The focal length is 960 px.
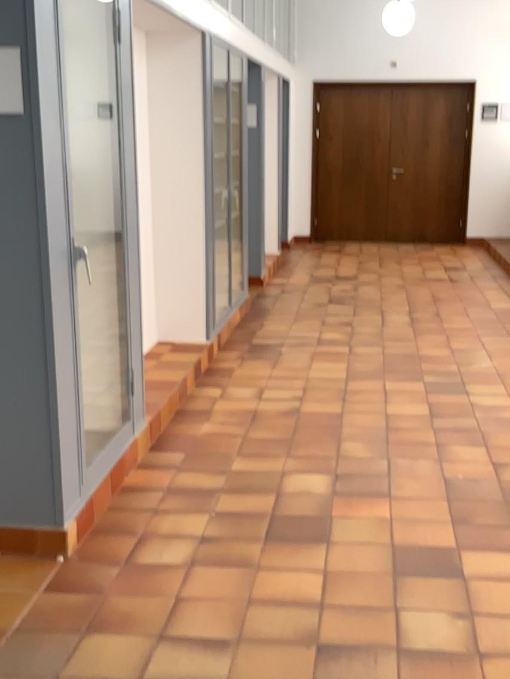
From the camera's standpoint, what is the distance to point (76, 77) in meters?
4.06

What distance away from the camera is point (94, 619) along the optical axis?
310 centimetres

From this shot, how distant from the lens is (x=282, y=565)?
3.49 m

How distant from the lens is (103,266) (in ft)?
14.6

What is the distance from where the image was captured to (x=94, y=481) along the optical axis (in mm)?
4278

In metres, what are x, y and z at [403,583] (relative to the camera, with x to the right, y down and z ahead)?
(0.53, 0.87, 3.35)

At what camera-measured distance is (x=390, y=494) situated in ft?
13.8

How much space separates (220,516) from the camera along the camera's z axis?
13.0ft

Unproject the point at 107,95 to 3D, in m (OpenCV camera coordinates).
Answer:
(-0.66, -1.10, 4.41)

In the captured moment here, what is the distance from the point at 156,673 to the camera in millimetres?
2799

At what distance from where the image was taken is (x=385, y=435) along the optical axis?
16.3ft
